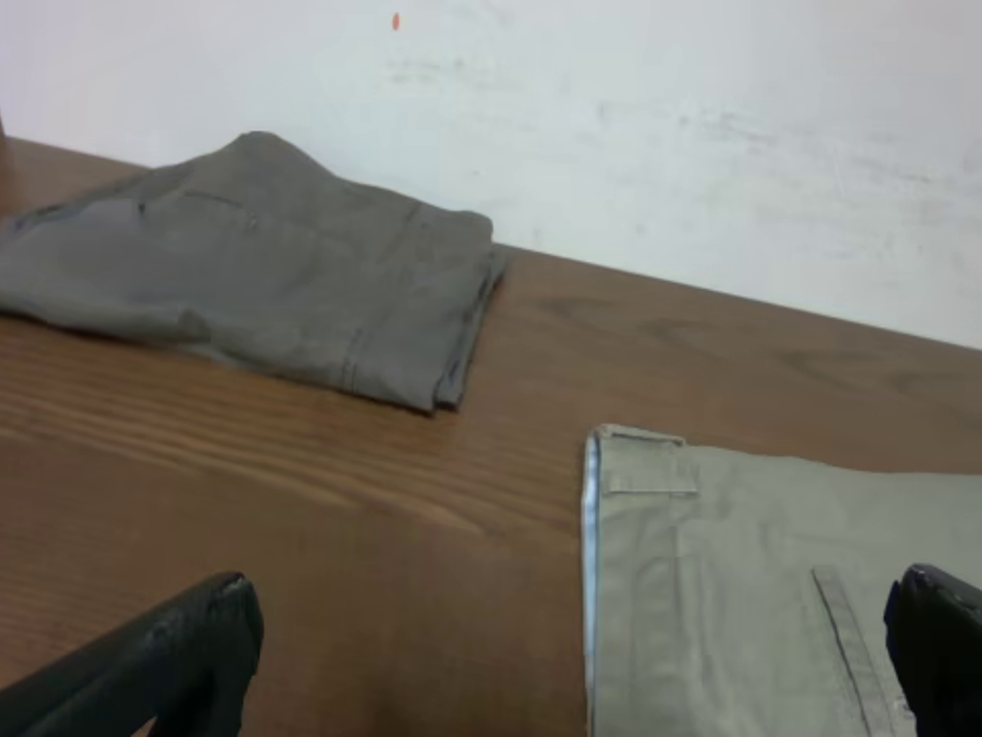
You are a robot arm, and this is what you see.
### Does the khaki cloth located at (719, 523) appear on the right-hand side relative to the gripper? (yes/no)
Yes

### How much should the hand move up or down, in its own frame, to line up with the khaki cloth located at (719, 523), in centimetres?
In the tool frame, the vertical correction needed to align with the khaki cloth located at (719, 523) is 15.5 centimetres down.

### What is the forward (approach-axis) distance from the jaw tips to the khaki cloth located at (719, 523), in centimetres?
The fingertips would draw even with the khaki cloth located at (719, 523) after a forward move of 20.9 centimetres.

